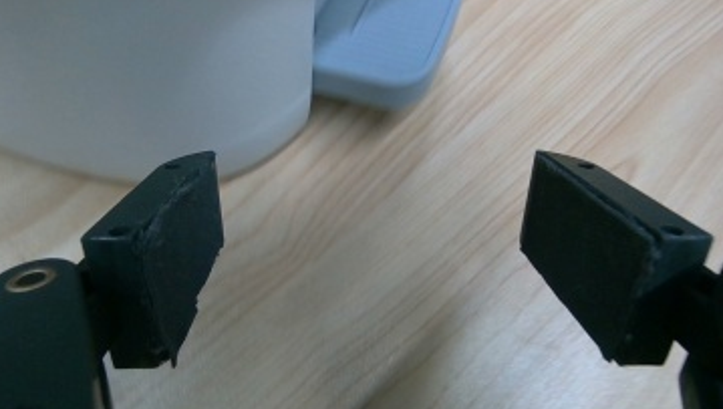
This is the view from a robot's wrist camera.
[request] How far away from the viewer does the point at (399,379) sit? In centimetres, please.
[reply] 11.7 cm or so.
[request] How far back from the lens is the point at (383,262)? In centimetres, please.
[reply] That's 13.2 cm.
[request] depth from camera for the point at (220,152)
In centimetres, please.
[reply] It's about 12.5 cm away.
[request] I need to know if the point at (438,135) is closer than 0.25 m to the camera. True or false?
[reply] true
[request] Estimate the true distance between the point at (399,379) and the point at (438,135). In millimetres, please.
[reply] Estimated: 82 mm.
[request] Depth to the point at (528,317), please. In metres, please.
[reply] Somewhere near 0.127 m.
